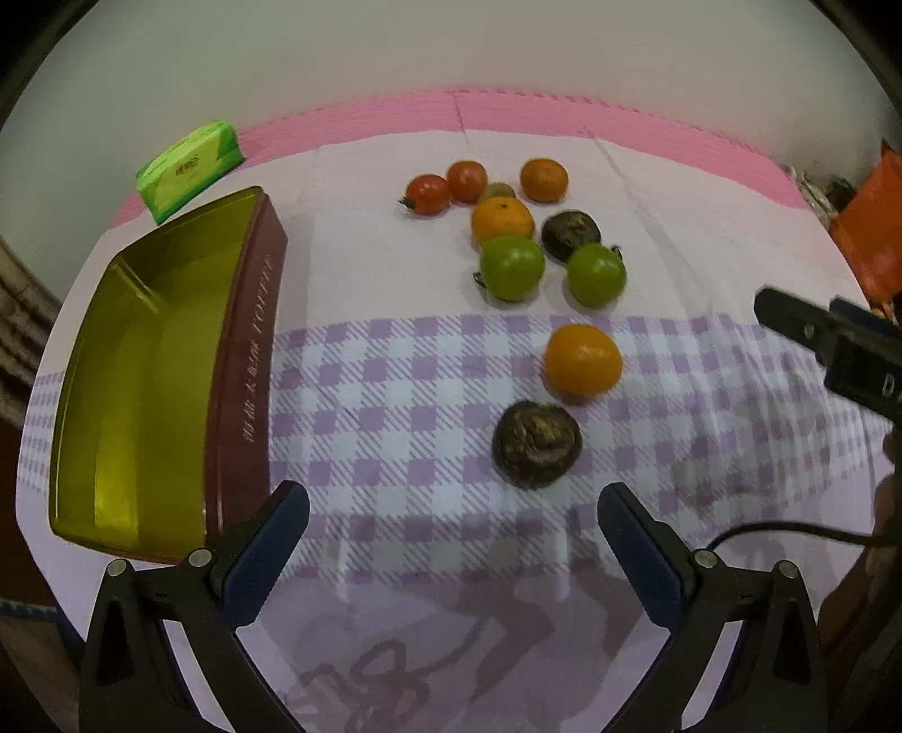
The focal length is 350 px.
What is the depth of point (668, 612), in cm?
5.4
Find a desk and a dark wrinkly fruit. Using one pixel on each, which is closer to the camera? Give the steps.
Desk: pixel (429, 361), depth ≈ 17.8 cm
Dark wrinkly fruit: pixel (536, 443), depth ≈ 13.9 cm
Compare the depths: 13.9 < 17.8
Closer to the camera: dark wrinkly fruit
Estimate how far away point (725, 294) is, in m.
0.202
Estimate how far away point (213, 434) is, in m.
0.114
